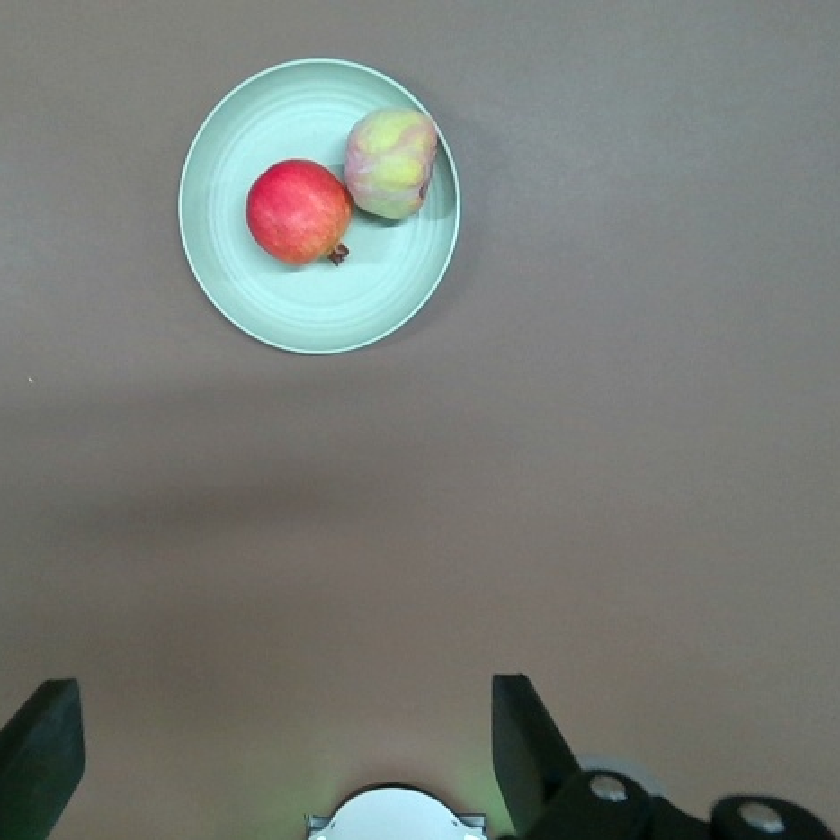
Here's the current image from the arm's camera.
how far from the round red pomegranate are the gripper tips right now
0.412 m

